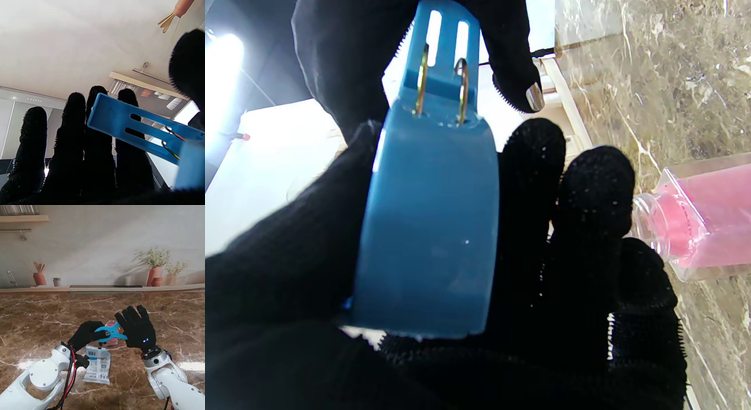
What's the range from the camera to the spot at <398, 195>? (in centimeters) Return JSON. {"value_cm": 7.2}
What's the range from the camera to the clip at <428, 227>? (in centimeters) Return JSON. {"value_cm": 7.2}
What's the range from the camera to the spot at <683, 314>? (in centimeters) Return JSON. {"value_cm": 43.2}
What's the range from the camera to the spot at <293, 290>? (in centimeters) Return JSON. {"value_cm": 5.8}
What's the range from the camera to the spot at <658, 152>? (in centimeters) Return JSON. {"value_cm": 41.3}
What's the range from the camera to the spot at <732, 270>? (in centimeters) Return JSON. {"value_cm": 31.8}
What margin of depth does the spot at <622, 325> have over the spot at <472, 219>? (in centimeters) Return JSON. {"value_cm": 3.5}
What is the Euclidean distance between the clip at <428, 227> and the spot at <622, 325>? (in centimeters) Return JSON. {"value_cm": 8.2}
